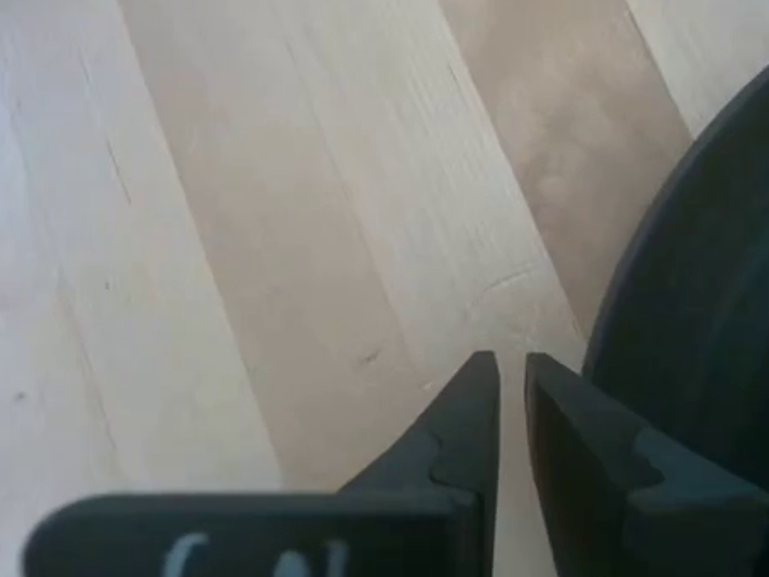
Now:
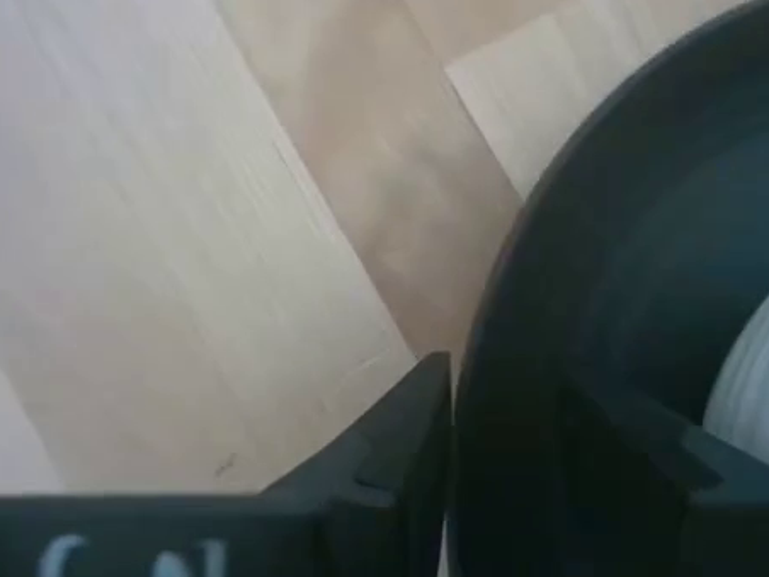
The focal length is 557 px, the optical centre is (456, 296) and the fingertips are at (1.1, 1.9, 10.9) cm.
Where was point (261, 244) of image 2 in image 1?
[428, 157]
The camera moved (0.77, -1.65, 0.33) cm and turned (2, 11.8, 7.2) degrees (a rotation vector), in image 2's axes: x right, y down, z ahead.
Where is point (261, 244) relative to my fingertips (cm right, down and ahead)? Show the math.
In image 1: (428, 157)
Lens distortion: small
Without the rotation = (428, 157) rotated by (-2, -11.8, -7.2) degrees = (294, 185)
Disparity in y = 185 - 244 = -59 px
Pixels from centre = 185 - 296 = -111 px
Depth = (focal length * move down - pixels from centre * move ahead) / disparity = (557 * (-1.65) - (-111) * 0.33) / (-59) = (-919.05 - (-36.63)) / (-59) = -882.42 / (-59) = 15.0 cm
Right of the camera = (x - centre x) * depth / focal length = (261 - 456) * 15.0 / 557 = -5.3 cm
Down from the camera = (y - centre y) * depth / focal length = (244 - 296) * 15.0 / 557 = -1.4 cm
From the fingertips = (right, down, depth) - fingertips = (-5.3, -1.4, 15.0) - (1.1, 1.9, 10.9) = (-6.4, -3.3, 4.1) cm
Would the fingertips close on that exact spot? no
